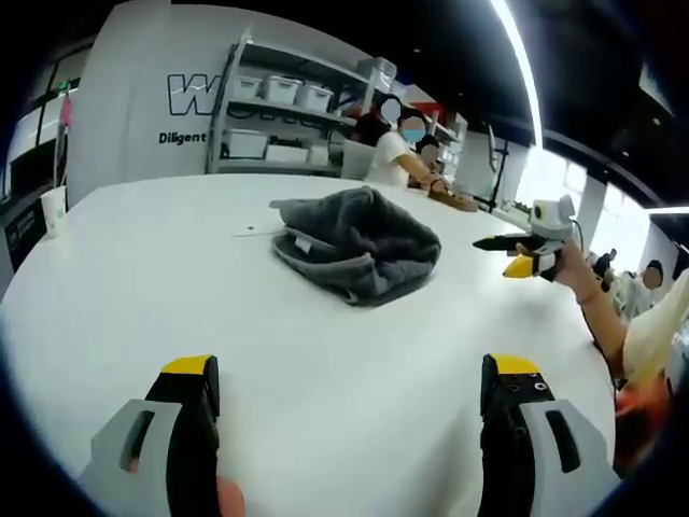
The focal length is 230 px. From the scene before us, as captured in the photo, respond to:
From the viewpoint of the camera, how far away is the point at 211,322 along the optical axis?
15.3 centimetres

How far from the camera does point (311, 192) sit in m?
0.655

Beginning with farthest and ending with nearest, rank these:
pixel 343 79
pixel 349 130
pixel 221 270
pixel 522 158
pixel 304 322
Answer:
pixel 522 158
pixel 349 130
pixel 343 79
pixel 221 270
pixel 304 322

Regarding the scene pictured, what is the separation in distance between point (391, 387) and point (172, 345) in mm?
161

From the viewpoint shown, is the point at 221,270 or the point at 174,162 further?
the point at 174,162

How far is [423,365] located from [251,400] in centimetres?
13.0

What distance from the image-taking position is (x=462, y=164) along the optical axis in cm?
495.6

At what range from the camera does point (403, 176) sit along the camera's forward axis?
1482 mm

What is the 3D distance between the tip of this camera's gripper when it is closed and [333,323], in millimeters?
67

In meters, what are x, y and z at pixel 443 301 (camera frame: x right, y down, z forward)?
(0.114, 0.052, 0.260)

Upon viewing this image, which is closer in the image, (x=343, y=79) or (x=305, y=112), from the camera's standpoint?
(x=305, y=112)

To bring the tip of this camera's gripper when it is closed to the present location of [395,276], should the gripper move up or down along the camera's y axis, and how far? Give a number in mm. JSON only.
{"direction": "up", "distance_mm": 32}

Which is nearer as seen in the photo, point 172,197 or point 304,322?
point 304,322

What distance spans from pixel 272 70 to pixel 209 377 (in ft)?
9.380

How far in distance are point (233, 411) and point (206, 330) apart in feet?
0.236

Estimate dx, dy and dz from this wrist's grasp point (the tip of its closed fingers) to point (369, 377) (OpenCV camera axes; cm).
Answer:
(1.7, 3.3, 2.1)

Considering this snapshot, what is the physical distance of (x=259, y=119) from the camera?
207.8cm

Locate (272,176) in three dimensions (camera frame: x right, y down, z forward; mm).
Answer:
(-302, -326, 827)

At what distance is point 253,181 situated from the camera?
26.59 inches

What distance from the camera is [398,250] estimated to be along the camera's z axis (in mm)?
250

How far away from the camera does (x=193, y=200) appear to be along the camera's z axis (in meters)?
0.400

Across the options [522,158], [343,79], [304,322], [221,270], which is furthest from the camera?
[522,158]

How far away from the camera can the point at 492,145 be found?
5.039ft

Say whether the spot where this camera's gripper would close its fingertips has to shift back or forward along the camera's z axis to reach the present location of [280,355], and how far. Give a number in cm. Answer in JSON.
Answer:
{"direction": "forward", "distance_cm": 2.2}

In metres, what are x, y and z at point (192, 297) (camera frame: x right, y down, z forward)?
(-0.141, 0.035, 0.168)

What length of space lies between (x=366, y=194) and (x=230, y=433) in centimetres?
22.1

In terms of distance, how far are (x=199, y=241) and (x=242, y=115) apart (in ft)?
8.065
